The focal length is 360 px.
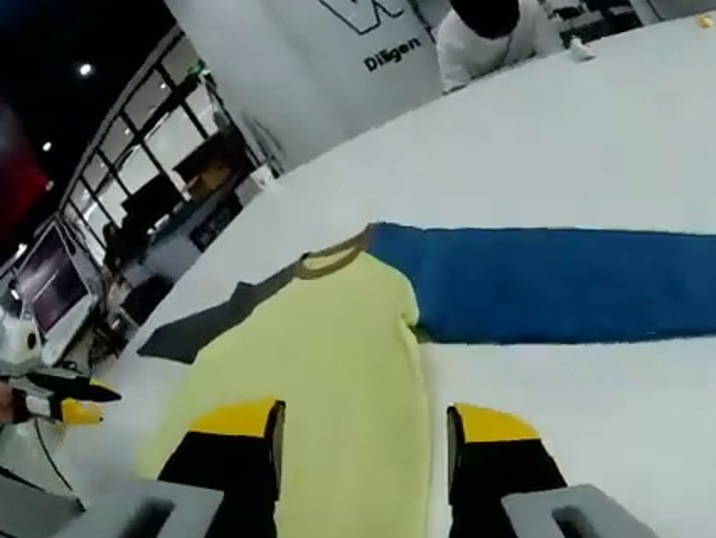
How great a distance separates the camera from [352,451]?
19.7 cm

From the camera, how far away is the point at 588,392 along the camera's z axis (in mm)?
125

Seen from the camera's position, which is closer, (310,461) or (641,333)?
(641,333)

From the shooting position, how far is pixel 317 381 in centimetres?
23.3

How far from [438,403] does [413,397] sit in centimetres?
1.5

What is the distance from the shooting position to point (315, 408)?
0.227 meters

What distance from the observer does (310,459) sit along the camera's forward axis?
0.215 m

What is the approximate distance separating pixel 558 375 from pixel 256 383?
0.227 meters

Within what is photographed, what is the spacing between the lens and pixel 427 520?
15.2 cm

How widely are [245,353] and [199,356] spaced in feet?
0.326

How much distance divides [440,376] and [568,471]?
0.085 m

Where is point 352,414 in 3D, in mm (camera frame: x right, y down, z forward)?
(-3, 89, 206)

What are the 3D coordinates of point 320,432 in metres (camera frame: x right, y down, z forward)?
(-0.024, 0.108, 0.217)

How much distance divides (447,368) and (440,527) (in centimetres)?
8.8

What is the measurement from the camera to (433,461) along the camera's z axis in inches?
6.43

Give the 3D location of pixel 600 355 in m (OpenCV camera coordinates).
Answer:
(0.106, 0.040, 0.127)

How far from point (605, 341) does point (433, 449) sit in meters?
0.099

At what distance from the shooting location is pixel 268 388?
0.872 feet

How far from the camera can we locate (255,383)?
0.278 metres
